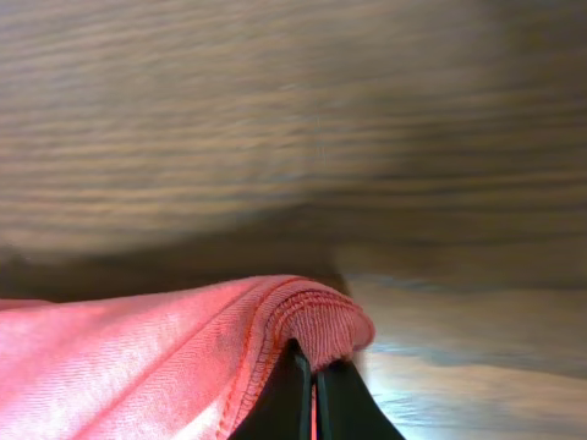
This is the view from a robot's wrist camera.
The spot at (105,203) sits 180 millimeters from the camera.
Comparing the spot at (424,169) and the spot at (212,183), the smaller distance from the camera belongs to the spot at (424,169).
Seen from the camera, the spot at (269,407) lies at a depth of 61 millimeters.
